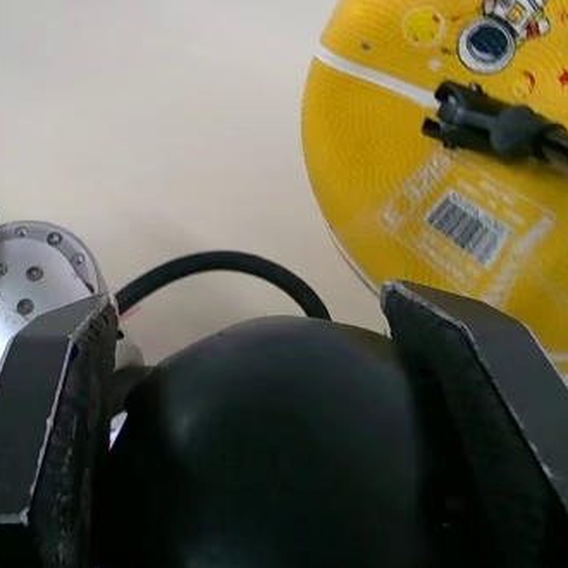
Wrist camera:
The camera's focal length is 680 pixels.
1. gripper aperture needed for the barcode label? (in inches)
About 0.5 inches
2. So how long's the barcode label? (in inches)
About 0.9 inches
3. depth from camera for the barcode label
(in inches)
About 7.8 inches
